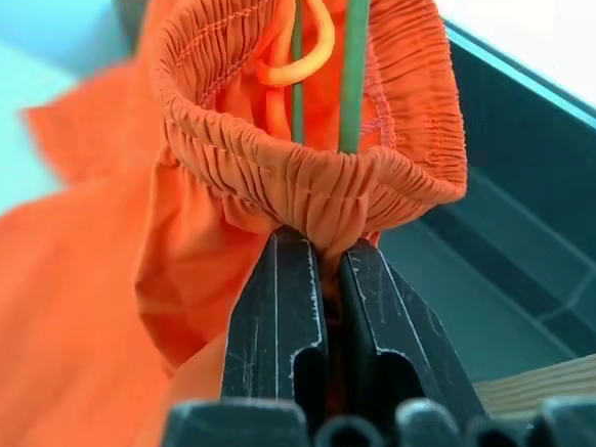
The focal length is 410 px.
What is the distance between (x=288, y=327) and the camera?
0.062m

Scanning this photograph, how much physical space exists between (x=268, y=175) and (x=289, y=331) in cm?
2.8

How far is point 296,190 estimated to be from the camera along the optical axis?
0.073 m

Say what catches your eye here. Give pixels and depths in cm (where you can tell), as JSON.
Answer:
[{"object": "orange shorts", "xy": [270, 164], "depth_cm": 7.2}, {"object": "thin wire hanger", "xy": [354, 63]}]

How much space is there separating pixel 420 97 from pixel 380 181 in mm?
75

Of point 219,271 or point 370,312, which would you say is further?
point 219,271

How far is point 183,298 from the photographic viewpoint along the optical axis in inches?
4.64

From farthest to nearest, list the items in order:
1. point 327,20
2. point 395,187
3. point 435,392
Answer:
point 327,20, point 395,187, point 435,392

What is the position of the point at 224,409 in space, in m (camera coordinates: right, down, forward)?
(-0.009, 0.022, 0.048)

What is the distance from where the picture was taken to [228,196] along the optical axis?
8.6cm

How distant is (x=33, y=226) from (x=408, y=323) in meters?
0.239

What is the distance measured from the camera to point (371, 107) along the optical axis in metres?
0.139

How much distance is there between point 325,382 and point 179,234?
0.066 meters

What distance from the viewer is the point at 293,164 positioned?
70 mm

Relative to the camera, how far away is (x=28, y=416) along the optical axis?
0.635 ft

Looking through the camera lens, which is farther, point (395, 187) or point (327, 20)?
point (327, 20)

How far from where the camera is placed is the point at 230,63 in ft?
0.353

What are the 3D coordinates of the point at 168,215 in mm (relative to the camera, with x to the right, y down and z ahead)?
(-37, -2, 113)
